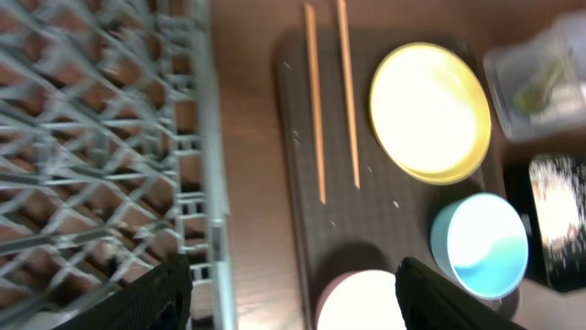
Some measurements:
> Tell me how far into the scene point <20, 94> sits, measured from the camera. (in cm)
I'd estimate 28.2 cm.
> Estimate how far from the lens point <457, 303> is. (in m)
0.065 m, roughly.
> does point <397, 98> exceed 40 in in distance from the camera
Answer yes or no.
no
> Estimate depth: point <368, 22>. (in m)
Around 0.405 m.
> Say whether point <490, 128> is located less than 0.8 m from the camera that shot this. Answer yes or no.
yes
